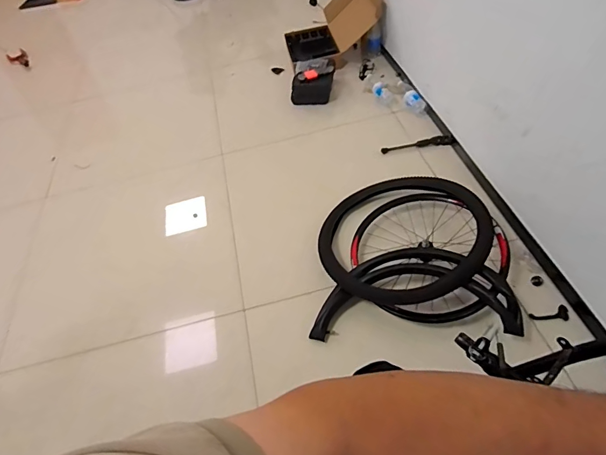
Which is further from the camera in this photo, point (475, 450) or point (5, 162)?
point (5, 162)

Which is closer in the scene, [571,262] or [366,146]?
[571,262]

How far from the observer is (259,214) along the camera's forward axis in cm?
155.1

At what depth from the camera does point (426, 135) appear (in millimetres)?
1674

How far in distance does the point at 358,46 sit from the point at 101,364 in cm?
194.4

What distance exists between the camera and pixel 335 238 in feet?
4.557

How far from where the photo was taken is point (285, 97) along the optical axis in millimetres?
1961

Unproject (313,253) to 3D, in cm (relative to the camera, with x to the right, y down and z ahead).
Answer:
(3.6, 8.8, 135.9)

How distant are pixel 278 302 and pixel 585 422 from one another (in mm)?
1040

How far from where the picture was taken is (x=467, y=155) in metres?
1.520

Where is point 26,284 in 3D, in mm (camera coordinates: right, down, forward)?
(-1088, 223, 1573)

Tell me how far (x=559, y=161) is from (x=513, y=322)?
45.1 cm

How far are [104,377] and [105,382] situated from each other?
17 mm

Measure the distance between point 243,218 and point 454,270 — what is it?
79.0 cm

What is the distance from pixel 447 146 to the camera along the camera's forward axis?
5.394 ft

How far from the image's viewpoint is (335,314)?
120.7 cm

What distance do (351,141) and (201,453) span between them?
1598mm

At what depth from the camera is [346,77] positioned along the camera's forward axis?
2.076 metres

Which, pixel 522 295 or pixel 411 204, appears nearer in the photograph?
pixel 522 295

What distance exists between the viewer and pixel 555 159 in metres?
1.111

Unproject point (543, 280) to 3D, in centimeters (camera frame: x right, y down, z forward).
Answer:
(72.0, 15.9, 122.5)

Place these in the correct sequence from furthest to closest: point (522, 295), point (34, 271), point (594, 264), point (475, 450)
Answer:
1. point (34, 271)
2. point (522, 295)
3. point (594, 264)
4. point (475, 450)

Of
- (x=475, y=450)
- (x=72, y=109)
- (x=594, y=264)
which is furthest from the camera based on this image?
(x=72, y=109)
